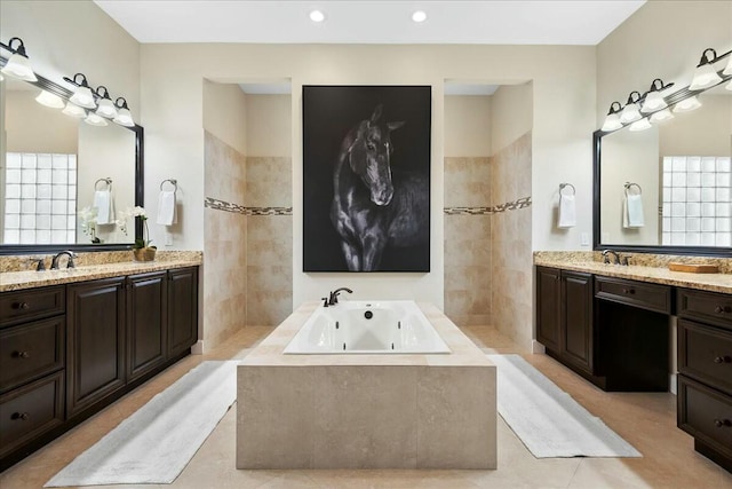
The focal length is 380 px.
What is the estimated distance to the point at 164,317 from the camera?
10.1ft

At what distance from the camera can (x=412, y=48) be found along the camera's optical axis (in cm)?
375

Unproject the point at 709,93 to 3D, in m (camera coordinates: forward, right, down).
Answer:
(2.51, 2.26, -0.99)

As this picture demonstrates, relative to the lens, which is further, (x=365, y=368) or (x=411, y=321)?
(x=411, y=321)

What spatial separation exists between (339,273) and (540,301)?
1933 mm

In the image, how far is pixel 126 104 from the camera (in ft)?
11.3

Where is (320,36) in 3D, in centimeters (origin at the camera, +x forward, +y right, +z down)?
(363, -43, -198)

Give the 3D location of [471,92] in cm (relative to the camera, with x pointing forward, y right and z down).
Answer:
(479, 133, -191)

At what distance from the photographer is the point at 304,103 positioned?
3725mm

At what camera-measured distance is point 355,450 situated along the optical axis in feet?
5.76

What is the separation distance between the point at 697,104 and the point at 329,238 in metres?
2.98

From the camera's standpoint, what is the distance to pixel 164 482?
1.72 meters

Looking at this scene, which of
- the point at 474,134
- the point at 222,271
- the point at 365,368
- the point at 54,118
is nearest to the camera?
the point at 365,368

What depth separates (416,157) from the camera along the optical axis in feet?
12.3

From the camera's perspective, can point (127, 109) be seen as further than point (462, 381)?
Yes

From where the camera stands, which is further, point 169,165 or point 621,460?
point 169,165

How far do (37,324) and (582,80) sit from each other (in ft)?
15.3

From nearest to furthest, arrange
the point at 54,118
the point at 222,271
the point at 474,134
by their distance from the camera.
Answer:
the point at 54,118, the point at 222,271, the point at 474,134

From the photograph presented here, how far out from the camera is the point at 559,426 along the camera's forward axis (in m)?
2.22

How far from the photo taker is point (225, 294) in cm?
420

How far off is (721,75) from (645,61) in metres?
0.84

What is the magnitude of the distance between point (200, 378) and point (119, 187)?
183 cm

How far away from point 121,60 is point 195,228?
166cm
